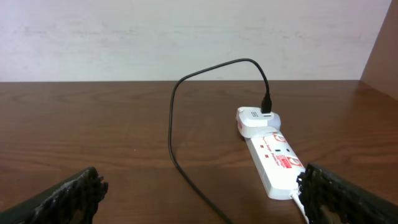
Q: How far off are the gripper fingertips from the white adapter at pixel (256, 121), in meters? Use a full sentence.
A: The Euclidean distance from the gripper fingertips to the white adapter at pixel (256, 121) is 0.262 meters.
